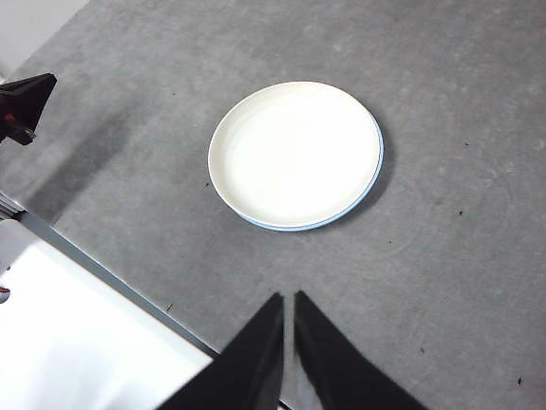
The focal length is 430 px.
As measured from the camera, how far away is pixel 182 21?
701mm

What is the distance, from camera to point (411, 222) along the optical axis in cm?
44.7

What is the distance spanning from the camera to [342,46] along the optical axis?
0.590 m

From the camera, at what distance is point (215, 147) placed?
538 mm

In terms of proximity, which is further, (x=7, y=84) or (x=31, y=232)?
(x=31, y=232)

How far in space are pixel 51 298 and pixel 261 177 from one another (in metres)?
0.286

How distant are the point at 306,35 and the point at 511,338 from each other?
0.465 metres

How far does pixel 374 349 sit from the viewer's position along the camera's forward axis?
0.400 meters

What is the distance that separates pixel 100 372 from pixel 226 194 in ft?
0.761

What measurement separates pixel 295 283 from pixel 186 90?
0.340 metres

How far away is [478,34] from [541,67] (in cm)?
9.0

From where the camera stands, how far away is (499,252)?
1.346ft

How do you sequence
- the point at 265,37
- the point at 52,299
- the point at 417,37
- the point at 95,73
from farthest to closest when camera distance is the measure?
the point at 95,73 > the point at 265,37 > the point at 417,37 > the point at 52,299

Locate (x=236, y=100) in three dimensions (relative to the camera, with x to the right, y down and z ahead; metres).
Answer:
(-0.050, -0.146, 0.595)

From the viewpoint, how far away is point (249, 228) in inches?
19.56

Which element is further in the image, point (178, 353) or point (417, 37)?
point (417, 37)

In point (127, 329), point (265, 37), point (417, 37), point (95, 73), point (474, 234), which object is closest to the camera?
point (474, 234)

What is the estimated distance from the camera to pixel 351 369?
80 mm

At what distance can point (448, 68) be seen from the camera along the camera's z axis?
1.724 feet

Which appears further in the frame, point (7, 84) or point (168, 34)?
point (168, 34)

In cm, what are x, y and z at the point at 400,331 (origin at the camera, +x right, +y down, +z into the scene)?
(12.0, 12.0, 40.1)

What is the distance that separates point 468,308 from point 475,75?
0.936ft

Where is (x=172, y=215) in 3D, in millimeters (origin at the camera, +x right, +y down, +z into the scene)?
(-124, 13, 532)
